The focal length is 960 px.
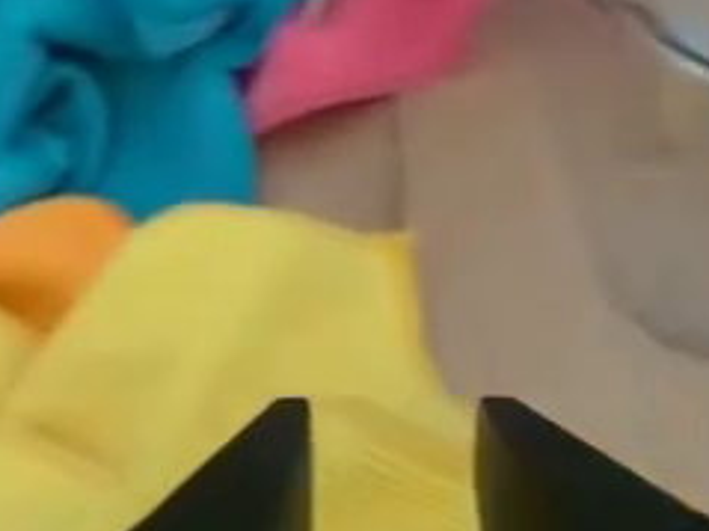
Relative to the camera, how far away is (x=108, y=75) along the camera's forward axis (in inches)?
12.34

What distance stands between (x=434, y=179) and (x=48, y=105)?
127 mm

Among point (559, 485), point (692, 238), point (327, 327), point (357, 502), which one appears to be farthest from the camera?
point (692, 238)

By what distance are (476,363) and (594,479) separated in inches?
7.24

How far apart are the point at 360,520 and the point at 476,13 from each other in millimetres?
185

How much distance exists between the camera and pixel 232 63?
0.314m

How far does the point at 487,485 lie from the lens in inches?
4.18

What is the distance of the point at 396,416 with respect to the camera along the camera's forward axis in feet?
0.757

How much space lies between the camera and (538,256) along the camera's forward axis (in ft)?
0.943

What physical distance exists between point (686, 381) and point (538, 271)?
5.2 cm

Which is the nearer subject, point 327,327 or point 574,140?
point 327,327

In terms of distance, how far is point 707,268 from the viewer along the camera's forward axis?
0.279 metres

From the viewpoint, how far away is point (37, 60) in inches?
11.84

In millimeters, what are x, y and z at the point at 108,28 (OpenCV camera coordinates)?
(-79, -76, 307)

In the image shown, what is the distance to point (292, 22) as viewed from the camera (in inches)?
12.65

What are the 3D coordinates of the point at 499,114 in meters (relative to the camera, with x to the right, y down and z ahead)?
(0.048, -0.050, 0.324)

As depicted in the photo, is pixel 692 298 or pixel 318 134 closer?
pixel 692 298

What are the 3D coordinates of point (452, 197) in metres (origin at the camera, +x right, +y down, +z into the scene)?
(0.030, -0.021, 0.305)

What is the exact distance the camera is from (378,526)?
20.8 centimetres

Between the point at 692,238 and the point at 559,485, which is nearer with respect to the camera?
the point at 559,485

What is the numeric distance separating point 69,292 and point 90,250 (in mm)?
15

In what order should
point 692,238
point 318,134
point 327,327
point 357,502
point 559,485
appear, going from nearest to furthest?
1. point 559,485
2. point 357,502
3. point 327,327
4. point 692,238
5. point 318,134
